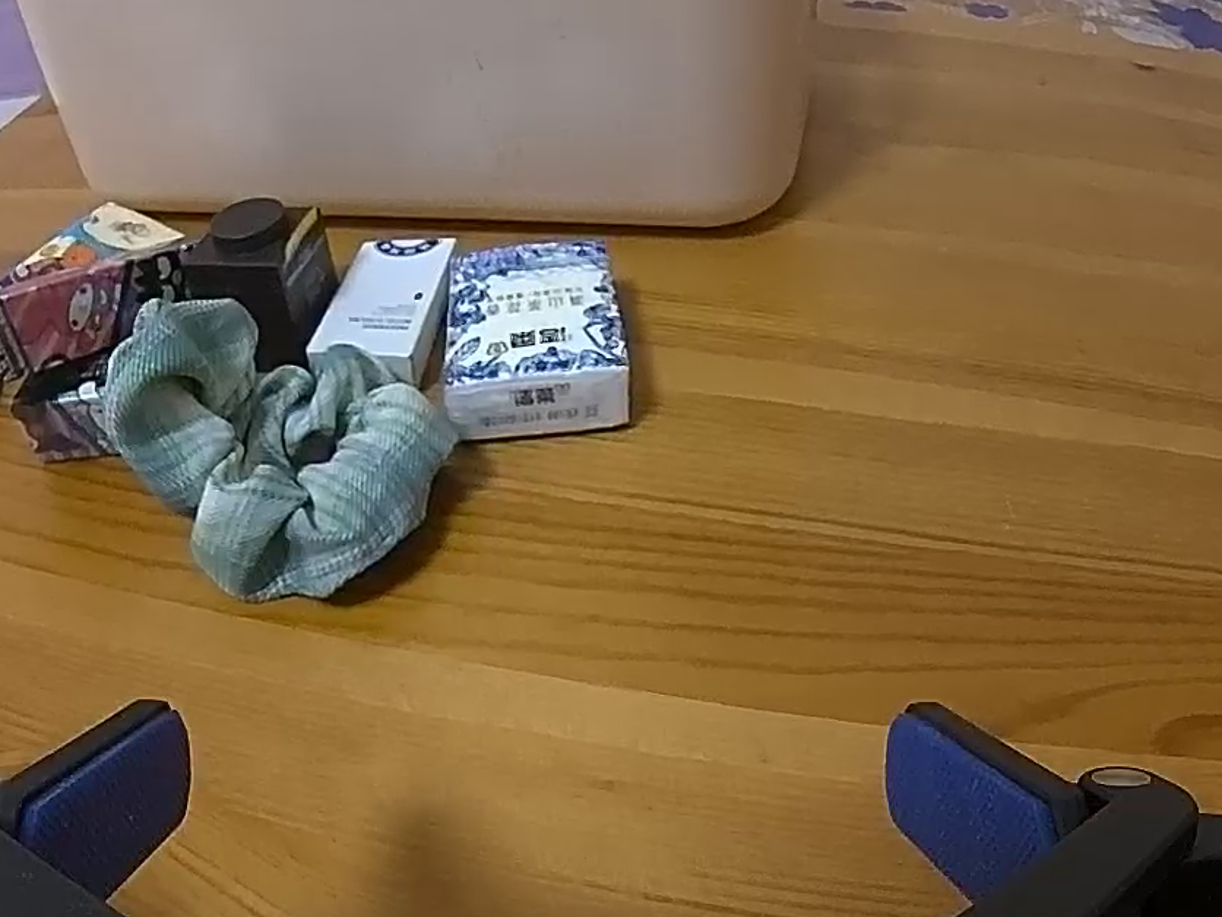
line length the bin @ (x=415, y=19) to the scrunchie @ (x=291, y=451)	5.4 inches
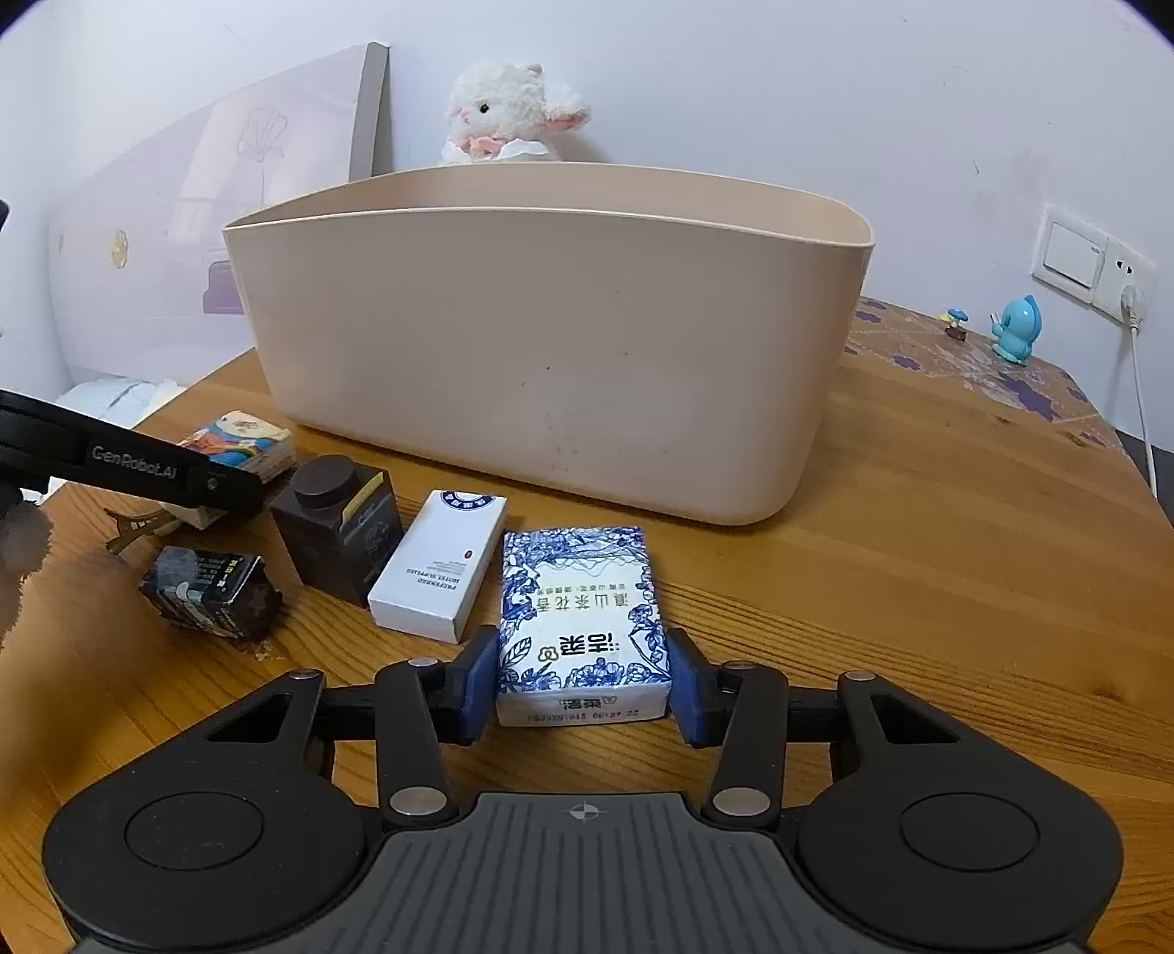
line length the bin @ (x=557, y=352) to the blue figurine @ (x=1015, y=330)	20.1 inches
